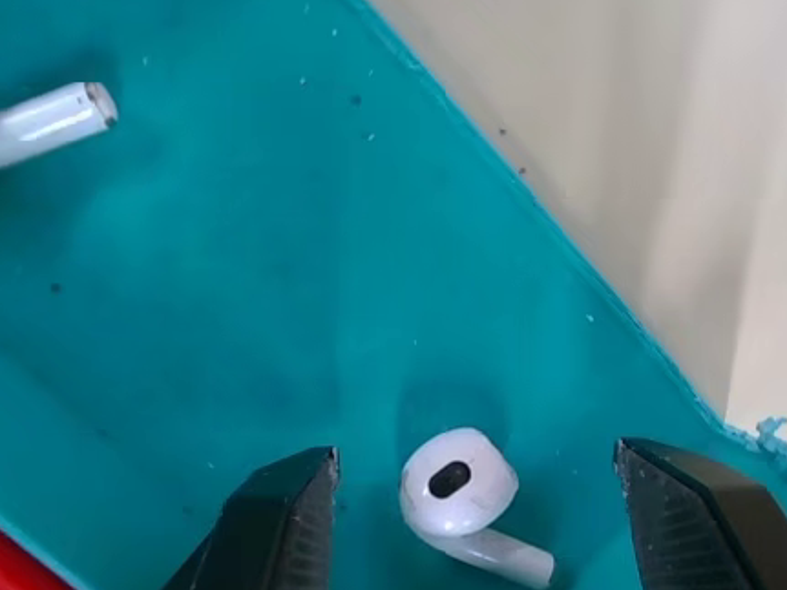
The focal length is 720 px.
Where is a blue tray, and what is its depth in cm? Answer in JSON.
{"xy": [227, 293], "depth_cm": 11.8}
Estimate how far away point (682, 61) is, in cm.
11.8
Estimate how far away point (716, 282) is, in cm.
12.8
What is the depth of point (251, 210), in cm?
11.5
